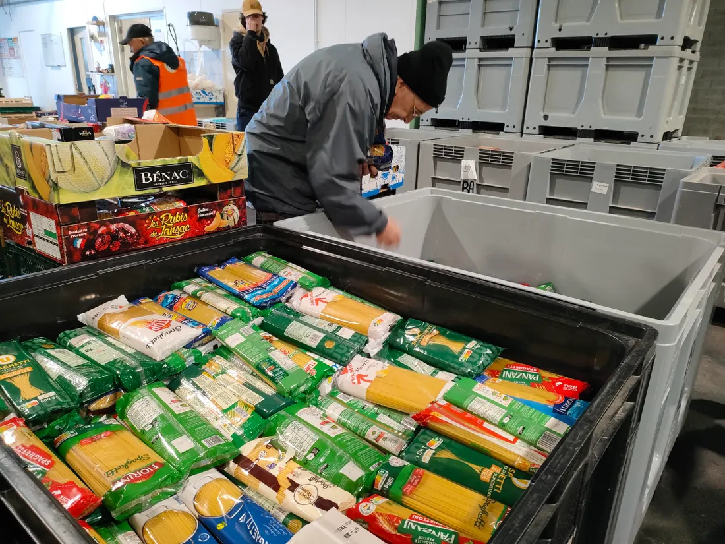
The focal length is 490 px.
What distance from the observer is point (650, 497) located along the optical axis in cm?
160

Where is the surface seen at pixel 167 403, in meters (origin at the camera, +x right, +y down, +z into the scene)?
(-0.38, 0.26, 0.96)

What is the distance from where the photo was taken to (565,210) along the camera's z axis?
1910 mm

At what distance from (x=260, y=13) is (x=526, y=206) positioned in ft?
9.27

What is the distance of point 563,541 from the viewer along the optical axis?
27.3 inches

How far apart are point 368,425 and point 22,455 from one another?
23.2 inches

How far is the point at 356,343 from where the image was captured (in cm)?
116

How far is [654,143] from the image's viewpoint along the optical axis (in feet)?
10.5

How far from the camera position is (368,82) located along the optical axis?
151cm

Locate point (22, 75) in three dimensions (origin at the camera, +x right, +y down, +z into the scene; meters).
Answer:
(-7.45, -4.30, 10.82)

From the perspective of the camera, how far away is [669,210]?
7.63 feet

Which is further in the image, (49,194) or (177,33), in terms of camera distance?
(177,33)

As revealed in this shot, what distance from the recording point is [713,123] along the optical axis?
4.48 metres

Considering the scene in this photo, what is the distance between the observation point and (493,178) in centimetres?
284

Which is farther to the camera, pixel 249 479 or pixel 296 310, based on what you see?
pixel 296 310

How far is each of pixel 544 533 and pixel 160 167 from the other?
118 cm

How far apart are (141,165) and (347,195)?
594mm

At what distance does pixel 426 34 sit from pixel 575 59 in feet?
3.88

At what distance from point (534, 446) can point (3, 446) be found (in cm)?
83

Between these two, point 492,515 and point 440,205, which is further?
point 440,205

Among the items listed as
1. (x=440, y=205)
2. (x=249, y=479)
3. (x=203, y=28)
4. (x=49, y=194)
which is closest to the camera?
(x=249, y=479)

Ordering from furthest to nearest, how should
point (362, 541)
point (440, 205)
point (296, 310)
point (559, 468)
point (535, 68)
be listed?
1. point (535, 68)
2. point (440, 205)
3. point (296, 310)
4. point (362, 541)
5. point (559, 468)

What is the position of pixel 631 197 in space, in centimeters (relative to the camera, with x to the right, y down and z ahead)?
(133, -37, 244)
